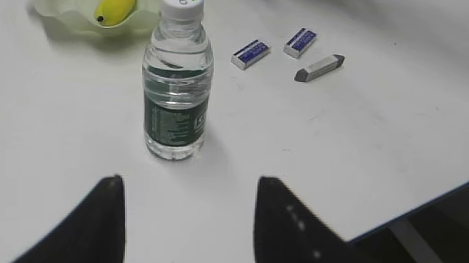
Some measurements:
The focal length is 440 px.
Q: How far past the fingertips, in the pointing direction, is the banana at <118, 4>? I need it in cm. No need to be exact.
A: 41 centimeters.
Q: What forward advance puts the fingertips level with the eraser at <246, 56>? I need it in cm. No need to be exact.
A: 39 centimeters.
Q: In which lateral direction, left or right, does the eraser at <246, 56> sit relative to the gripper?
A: Right.
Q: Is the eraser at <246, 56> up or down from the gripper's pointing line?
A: Down.
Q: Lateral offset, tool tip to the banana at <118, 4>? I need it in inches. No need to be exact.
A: 3 inches to the left.
